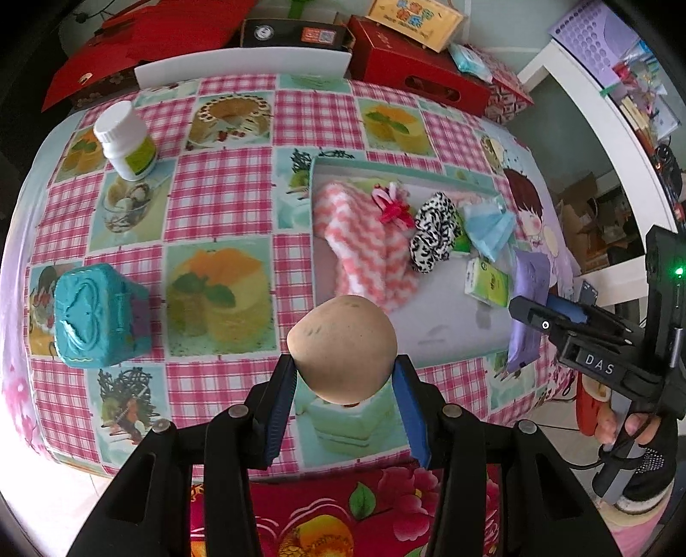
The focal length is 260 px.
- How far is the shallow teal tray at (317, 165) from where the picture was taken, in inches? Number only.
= 10.6
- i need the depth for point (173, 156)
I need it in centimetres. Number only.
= 24.9
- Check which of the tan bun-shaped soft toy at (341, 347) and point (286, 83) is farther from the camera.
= point (286, 83)
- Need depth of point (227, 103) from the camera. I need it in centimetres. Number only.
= 27.6
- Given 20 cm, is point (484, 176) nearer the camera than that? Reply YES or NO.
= NO
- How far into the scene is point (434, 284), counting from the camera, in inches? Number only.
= 11.7
